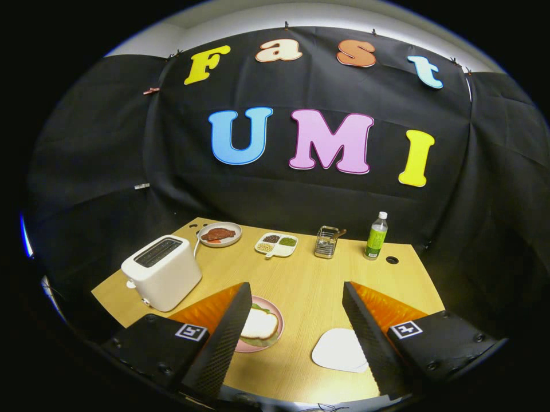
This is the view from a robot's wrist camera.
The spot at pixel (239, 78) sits 0.690 meters from the camera.
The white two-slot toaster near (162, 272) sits 0.369 meters from the camera.
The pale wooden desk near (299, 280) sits 0.548 meters from the camera.
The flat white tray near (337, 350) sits 0.270 meters from the camera.
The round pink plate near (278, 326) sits 0.352 meters from the camera.
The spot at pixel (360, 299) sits 0.101 meters from the camera.
